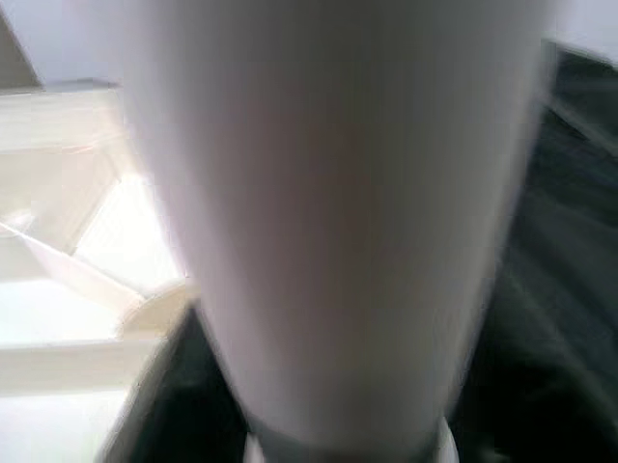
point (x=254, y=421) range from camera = 2.7 inches
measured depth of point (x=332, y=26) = 1.5 inches
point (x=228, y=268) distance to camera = 2.2 inches
